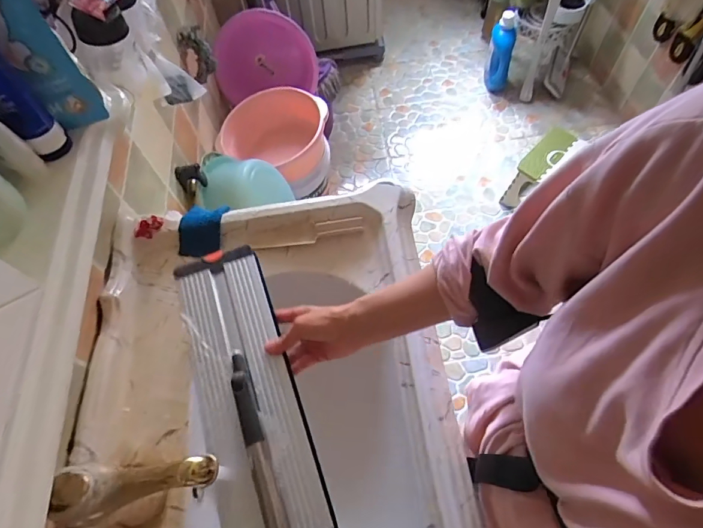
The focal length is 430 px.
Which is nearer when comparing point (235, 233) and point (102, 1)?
point (102, 1)

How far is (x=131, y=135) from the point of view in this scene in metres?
0.815

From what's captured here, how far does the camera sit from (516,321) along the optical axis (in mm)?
454

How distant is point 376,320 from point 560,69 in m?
2.132

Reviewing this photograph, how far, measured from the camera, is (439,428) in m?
0.551

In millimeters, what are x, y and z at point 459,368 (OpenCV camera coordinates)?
(353, 340, 1417)

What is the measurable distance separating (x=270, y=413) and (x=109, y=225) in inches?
16.18

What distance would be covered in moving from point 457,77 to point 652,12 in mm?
857

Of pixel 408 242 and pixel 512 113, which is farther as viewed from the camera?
pixel 512 113

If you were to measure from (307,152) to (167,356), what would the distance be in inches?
34.67

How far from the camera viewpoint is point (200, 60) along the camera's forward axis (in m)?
1.200

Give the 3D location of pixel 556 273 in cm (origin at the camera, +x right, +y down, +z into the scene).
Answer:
(17.9, 0.8, 37.8)

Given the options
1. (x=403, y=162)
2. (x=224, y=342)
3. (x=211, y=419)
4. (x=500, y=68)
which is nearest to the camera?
(x=211, y=419)

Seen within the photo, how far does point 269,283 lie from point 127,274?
220mm

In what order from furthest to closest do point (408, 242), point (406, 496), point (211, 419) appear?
point (406, 496) > point (408, 242) > point (211, 419)

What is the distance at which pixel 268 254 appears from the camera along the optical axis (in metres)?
0.703

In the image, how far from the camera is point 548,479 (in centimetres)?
34.6

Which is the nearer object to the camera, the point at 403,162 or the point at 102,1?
the point at 102,1

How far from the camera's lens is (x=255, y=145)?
1491 millimetres

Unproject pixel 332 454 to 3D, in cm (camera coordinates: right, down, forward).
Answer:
(-3.8, 37.3, 84.9)

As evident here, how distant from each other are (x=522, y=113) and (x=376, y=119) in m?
0.694

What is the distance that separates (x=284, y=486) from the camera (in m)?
0.463

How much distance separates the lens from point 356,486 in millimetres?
841
